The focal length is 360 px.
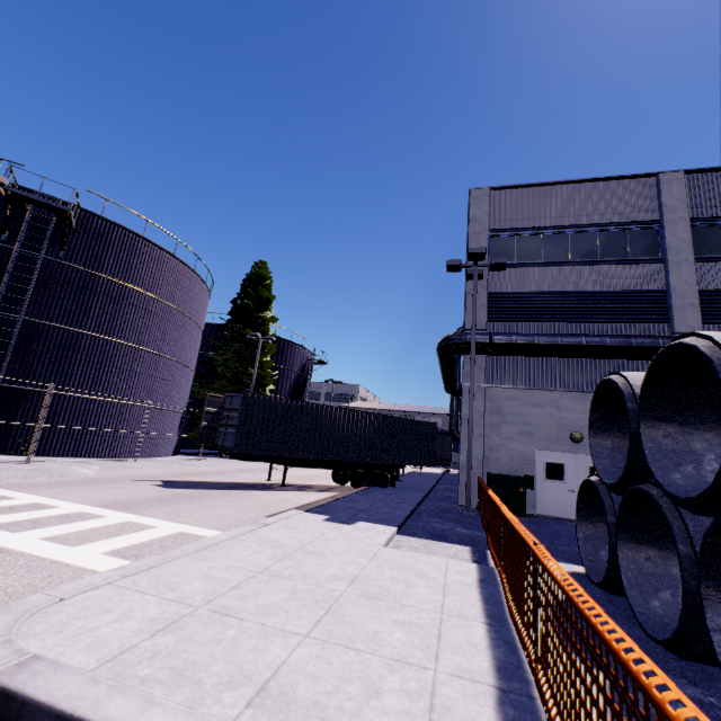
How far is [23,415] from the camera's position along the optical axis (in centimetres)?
1611

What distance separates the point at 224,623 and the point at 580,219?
64.4ft

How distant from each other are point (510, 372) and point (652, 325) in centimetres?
585

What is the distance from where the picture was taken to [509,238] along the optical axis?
17.4 meters

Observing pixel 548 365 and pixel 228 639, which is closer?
pixel 228 639

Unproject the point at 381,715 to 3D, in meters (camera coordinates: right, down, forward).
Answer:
(0.15, 2.57, 2.60)

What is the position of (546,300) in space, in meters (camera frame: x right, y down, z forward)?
(8.32, -2.69, 16.09)

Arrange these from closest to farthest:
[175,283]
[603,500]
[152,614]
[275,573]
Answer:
[152,614] → [275,573] → [603,500] → [175,283]

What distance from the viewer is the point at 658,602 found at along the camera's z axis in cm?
516

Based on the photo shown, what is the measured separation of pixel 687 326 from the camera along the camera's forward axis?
14.3m

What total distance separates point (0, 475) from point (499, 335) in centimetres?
1779

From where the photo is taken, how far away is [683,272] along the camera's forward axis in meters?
14.8

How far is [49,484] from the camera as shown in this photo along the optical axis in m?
10.9

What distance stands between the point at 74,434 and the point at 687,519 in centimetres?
2217

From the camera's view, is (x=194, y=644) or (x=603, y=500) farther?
(x=603, y=500)

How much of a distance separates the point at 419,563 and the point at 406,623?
2.33 m

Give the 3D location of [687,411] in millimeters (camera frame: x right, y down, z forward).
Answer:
(4518, 708, 4977)

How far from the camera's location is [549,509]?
46.6 ft

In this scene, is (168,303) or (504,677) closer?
(504,677)

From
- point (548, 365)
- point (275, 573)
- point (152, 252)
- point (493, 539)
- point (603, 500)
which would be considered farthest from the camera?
point (152, 252)

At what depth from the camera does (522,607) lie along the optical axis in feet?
13.3

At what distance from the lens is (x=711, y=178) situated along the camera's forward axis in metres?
15.6

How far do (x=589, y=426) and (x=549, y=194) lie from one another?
47.5ft
